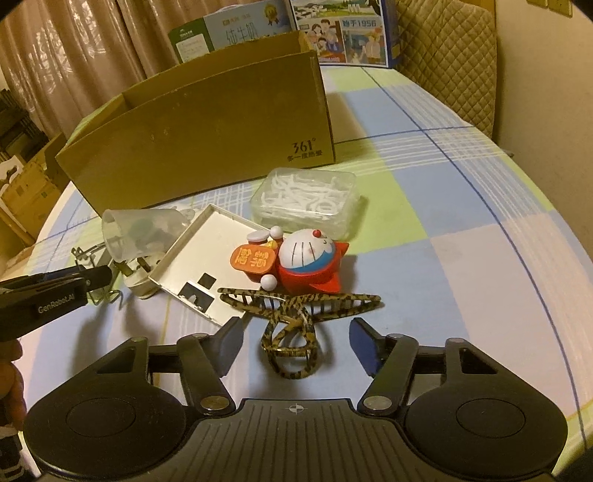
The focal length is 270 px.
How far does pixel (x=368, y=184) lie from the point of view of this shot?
Maybe 260 mm.
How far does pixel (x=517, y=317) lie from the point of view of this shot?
Maybe 147 mm.
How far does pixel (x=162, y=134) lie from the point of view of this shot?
Maybe 240 mm.
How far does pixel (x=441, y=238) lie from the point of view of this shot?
Maybe 203 mm.
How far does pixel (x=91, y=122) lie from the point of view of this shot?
Maybe 295 mm.
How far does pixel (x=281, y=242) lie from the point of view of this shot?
Maybe 195 mm.
